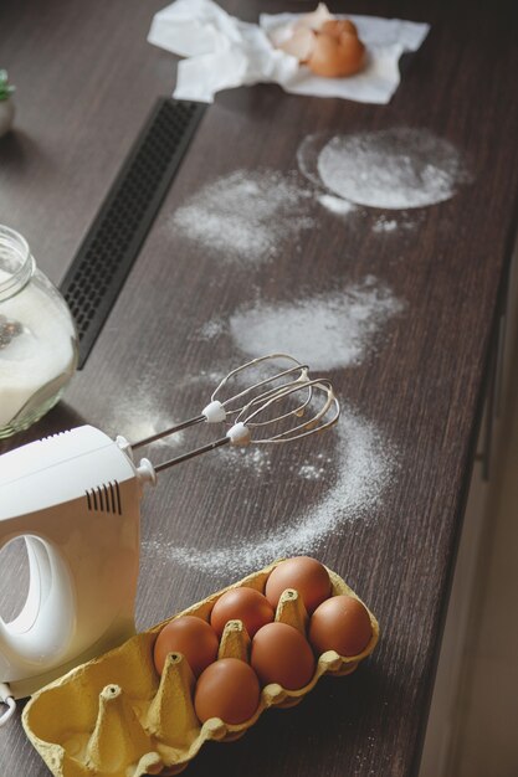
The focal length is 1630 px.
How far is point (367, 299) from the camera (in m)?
1.38
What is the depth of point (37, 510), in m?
0.97
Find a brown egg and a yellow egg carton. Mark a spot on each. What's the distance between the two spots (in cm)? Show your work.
Brown egg: pixel (227, 691), depth ≈ 100.6 cm
Yellow egg carton: pixel (154, 705), depth ≈ 101.5 cm
Offset across the image ≈ 4.7 cm
Depth offset = 101.5 - 100.6 = 0.9 cm
Straight-line distance = sqrt(offset across the image^2 + depth offset^2) = sqrt(4.7^2 + 0.9^2) = 4.8 cm
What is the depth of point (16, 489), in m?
0.98
